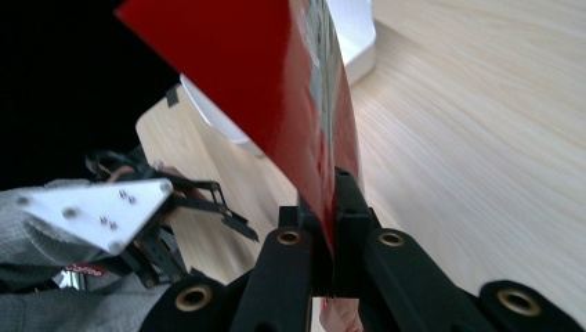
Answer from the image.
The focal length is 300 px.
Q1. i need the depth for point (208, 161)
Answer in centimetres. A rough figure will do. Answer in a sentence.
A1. The distance between the lens and point (208, 161) is 44 cm.

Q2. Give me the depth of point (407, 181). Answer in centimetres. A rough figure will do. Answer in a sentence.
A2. In camera coordinates, point (407, 181) has a depth of 32 cm.

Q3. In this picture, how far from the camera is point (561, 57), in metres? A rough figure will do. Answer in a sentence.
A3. In camera coordinates, point (561, 57) has a depth of 0.31 m.

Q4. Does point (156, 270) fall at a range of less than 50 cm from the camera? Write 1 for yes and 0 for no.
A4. 1

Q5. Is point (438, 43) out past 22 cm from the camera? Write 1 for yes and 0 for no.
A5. 1

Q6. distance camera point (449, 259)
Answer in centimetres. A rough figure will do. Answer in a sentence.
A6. Point (449, 259) lies at roughly 27 cm from the camera.

